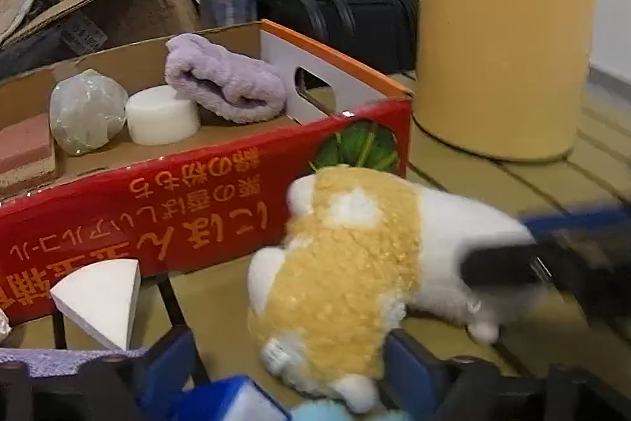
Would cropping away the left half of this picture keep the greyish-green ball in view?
no
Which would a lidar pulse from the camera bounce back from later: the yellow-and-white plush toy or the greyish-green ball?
the greyish-green ball
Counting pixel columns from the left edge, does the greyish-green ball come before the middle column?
yes
